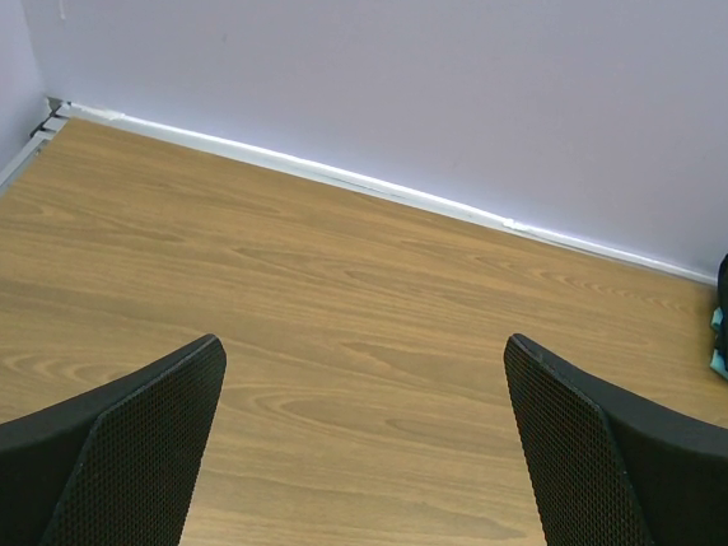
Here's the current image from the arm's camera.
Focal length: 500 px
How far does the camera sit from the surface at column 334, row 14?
It's 53.2 cm away.

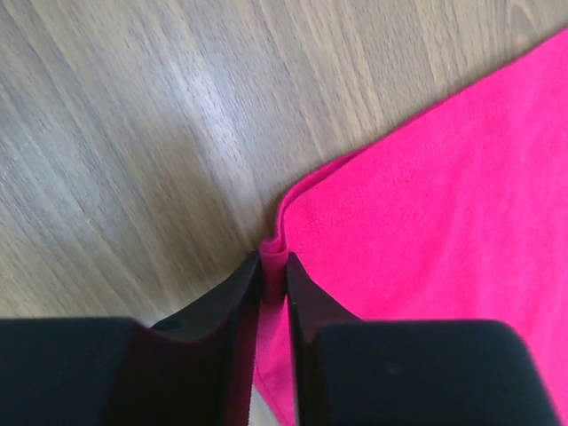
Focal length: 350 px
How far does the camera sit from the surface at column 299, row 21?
It's 13.8 cm away.

